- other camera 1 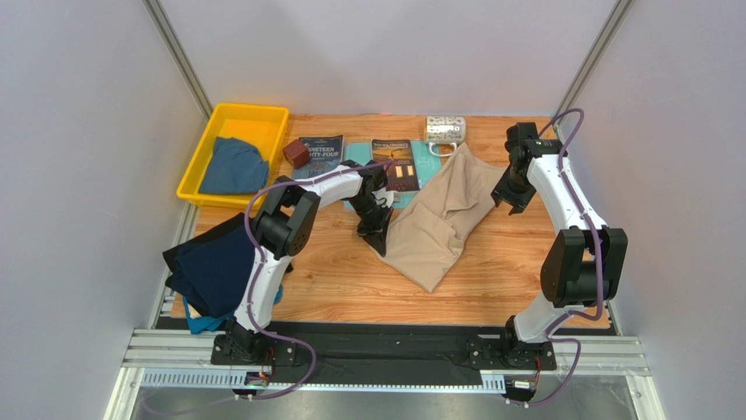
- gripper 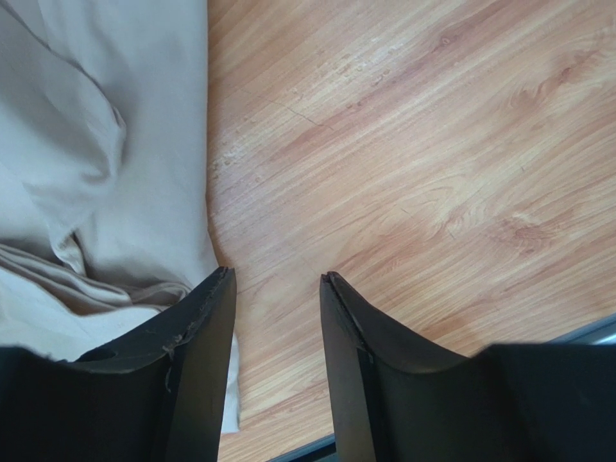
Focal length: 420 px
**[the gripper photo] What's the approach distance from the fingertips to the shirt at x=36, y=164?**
roughly 0.096 metres

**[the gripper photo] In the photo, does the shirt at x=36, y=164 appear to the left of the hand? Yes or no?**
yes

